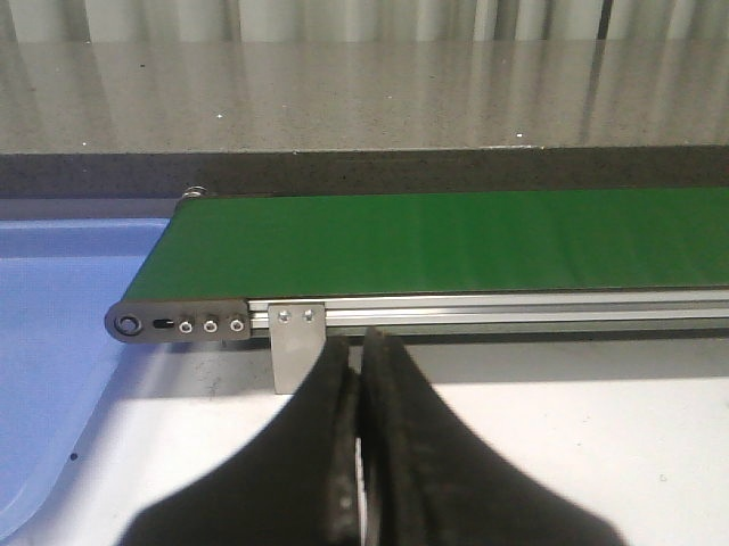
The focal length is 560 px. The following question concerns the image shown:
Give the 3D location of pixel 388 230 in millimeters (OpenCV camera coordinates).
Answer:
(17, -13, 404)

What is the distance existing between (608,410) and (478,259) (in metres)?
0.120

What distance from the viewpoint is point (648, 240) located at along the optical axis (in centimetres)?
38.6

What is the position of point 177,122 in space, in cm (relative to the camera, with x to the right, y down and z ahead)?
(-18.9, -12.6, 56.4)

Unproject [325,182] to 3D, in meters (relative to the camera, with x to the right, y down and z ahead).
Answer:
(-0.036, -0.059, 0.503)

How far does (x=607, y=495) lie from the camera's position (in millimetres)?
293

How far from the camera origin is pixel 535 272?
35.0cm

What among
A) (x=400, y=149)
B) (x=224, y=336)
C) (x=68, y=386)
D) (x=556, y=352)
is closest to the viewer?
(x=224, y=336)

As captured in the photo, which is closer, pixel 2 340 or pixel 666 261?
pixel 666 261

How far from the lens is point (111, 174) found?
1.614 feet

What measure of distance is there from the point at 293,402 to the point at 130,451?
275 mm

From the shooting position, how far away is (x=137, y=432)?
32.8 cm

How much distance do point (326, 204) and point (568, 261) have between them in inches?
7.37

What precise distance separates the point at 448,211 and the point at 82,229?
32.4 cm

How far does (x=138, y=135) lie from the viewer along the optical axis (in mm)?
525

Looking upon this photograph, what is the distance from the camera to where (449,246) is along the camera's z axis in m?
0.383

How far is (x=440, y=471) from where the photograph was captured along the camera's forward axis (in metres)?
0.067

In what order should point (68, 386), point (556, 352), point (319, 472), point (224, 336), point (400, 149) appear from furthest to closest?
point (400, 149), point (556, 352), point (68, 386), point (224, 336), point (319, 472)

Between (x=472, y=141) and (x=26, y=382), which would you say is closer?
(x=26, y=382)

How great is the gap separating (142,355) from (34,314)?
108 mm

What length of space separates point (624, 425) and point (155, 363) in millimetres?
301

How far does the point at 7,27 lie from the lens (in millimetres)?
1035

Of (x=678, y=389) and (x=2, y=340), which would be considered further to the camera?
(x=2, y=340)
